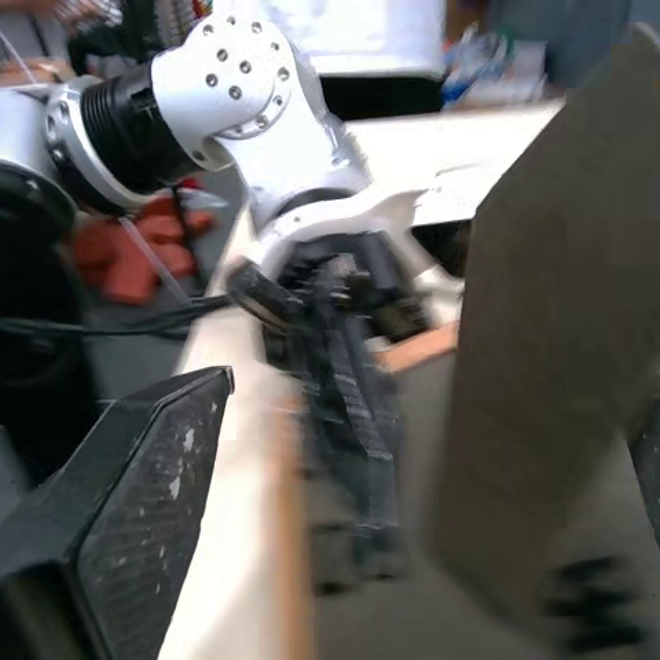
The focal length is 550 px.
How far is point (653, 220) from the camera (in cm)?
7.7
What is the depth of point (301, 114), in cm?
23.3
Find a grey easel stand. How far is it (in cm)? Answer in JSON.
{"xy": [598, 301], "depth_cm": 8.4}
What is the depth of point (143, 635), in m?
0.066
